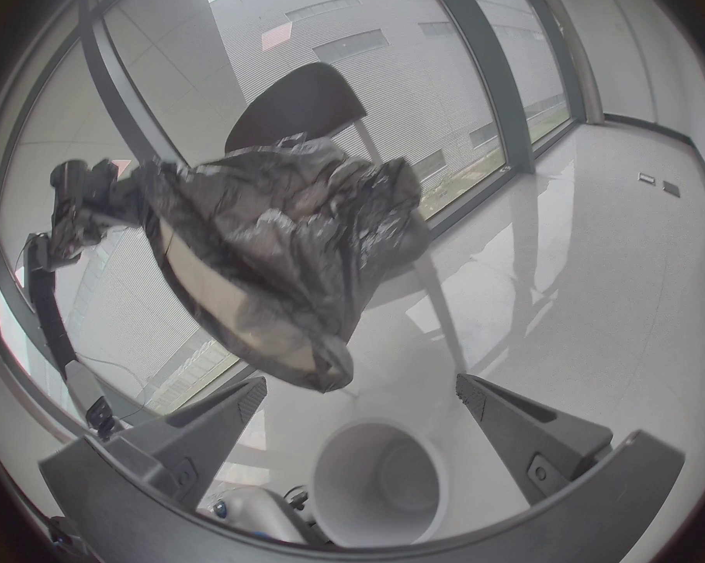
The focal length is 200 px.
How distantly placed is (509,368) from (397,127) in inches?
36.65

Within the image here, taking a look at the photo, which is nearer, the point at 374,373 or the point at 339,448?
the point at 339,448

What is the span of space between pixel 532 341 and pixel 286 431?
830 millimetres

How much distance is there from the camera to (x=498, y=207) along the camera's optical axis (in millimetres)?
822

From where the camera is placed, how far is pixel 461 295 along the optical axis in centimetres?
62.8

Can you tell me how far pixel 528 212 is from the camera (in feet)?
2.243

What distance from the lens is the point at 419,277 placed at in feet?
0.865

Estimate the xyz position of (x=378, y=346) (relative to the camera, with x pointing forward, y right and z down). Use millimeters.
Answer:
(678, 88, 225)

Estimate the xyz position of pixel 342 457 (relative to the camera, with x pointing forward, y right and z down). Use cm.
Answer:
(31.4, -2.2, 34.3)

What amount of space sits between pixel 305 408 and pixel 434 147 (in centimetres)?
121.1

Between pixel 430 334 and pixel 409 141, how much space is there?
2.559 feet

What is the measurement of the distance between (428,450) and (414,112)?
3.509 ft

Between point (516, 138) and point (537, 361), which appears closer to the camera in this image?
point (537, 361)

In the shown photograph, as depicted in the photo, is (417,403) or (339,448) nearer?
(339,448)

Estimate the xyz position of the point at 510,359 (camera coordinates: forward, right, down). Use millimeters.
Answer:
(407, 403, 201)

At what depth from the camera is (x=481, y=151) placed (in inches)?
33.35

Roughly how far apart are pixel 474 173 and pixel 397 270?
41.36 inches

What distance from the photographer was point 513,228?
68.2cm

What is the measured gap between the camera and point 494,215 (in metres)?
0.795

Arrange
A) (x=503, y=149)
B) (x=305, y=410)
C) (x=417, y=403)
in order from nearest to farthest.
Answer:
(x=417, y=403)
(x=305, y=410)
(x=503, y=149)

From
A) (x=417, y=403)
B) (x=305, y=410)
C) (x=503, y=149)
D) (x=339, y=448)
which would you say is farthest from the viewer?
(x=503, y=149)

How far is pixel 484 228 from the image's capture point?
77.8 cm

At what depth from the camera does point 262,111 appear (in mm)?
390
